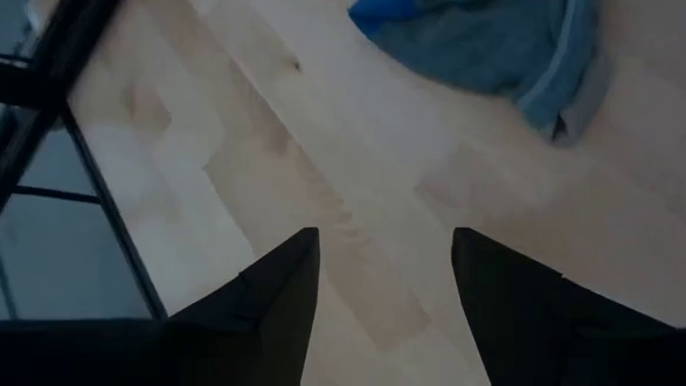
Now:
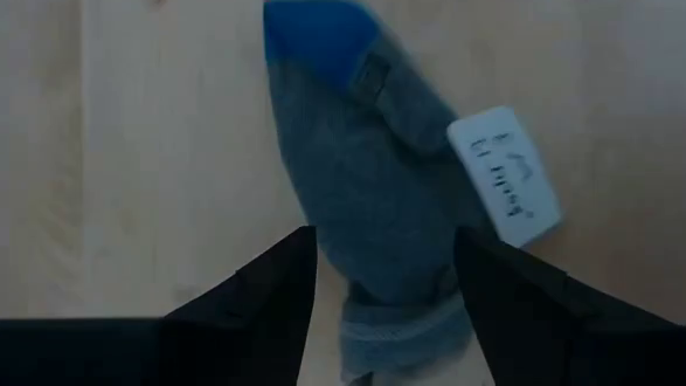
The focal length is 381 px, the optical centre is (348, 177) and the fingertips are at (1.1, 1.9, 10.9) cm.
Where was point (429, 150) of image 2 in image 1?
out of view
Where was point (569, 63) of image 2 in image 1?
out of view
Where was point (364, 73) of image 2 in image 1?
out of view
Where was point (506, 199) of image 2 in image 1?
out of view
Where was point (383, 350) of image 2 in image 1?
[547, 92]
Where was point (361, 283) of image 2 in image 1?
[506, 79]
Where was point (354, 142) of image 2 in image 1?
[441, 25]
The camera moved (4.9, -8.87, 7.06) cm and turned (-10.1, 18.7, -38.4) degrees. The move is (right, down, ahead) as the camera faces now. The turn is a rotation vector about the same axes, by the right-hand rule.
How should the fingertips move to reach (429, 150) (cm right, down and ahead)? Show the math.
In image 1: out of view, so can't triangulate
Depth by eye: about 14.9 cm
Right of the camera = (x - centre x) * depth / focal length = (429 - 348) * 14.9 / 381 = 3.2 cm
Down from the camera = (y - centre y) * depth / focal length = (150 - 177) * 14.9 / 381 = -1.1 cm
From the fingertips = (right, down, depth) - fingertips = (3.2, -1.1, 14.9) - (1.1, 1.9, 10.9) = (2.1, -3.0, 4.0) cm
Between the fingers? no
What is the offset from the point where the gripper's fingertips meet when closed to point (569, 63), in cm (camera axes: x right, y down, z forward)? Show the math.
In image 1: out of view, so can't triangulate
Depth by eye: about 15.4 cm
Right of the camera = (x - centre x) * depth / focal length = (569 - 348) * 15.4 / 381 = 8.9 cm
Down from the camera = (y - centre y) * depth / focal length = (63 - 177) * 15.4 / 381 = -4.6 cm
From the fingertips = (right, down, depth) - fingertips = (8.9, -4.6, 15.4) - (1.1, 1.9, 10.9) = (7.8, -6.5, 4.5) cm
Between the fingers? no
